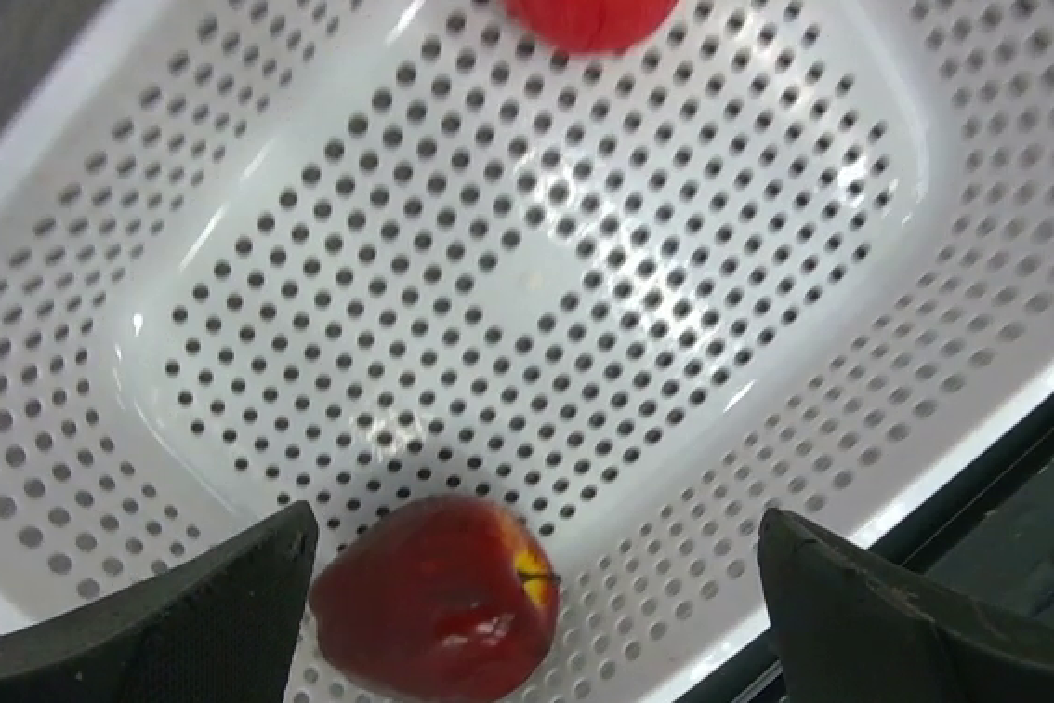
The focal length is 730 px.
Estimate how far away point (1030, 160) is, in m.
0.233
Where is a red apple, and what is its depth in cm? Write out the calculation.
Position in the image: (437, 609)
Endpoints: (360, 683), (526, 532)
Span in the image = sqrt((526 - 360)^2 + (683 - 532)^2) = 224 px
Actual span ≈ 7.7 cm
Depth = focal length * actual span / span in the image = 730 * 7.7 / 224 = 25.1 cm
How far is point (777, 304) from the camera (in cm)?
28.5
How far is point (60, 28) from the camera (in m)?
0.234
